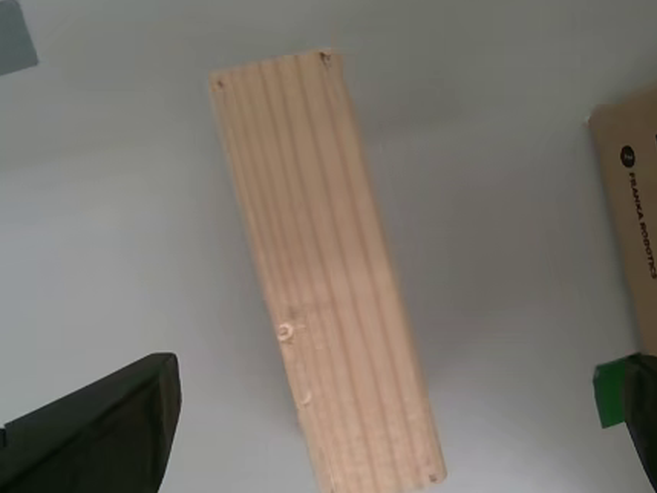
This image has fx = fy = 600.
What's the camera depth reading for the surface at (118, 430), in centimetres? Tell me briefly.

Its depth is about 8.2 centimeters.

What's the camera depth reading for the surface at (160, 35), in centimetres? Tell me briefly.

Its depth is about 21.4 centimeters.

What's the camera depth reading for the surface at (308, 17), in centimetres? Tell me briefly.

Its depth is about 22.0 centimeters.

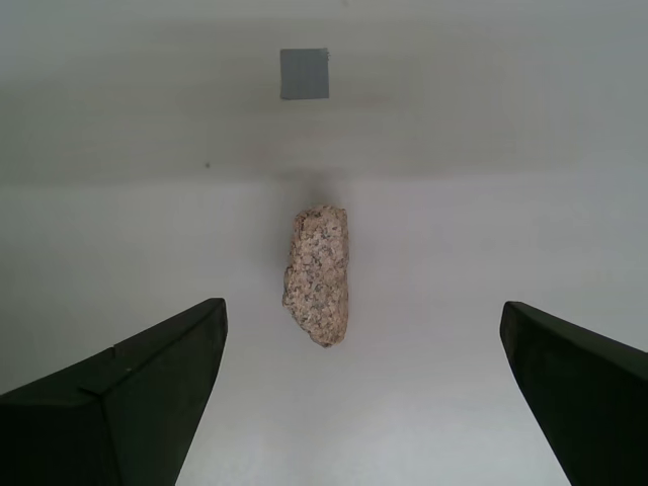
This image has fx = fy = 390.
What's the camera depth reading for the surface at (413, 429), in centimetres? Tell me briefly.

Its depth is about 21.1 centimeters.

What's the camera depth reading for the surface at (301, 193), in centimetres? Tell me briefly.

Its depth is about 20.3 centimeters.

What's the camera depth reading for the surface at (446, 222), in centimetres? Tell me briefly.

Its depth is about 20.7 centimeters.

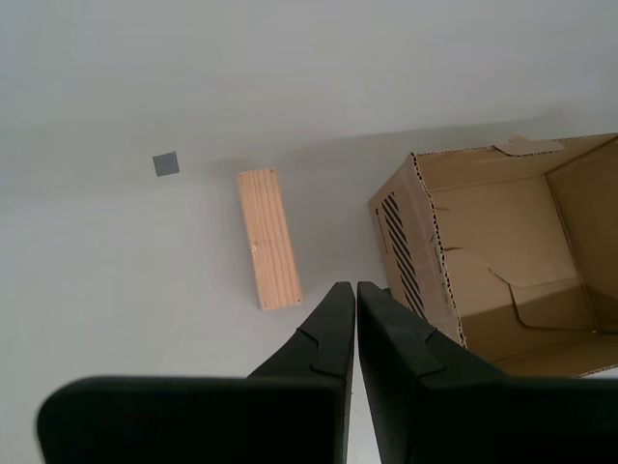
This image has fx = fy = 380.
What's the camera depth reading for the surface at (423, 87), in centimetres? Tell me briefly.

Its depth is about 45.6 centimeters.

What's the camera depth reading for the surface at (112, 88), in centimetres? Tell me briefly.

Its depth is about 39.6 centimeters.

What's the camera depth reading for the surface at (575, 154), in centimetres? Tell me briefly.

Its depth is about 39.3 centimeters.

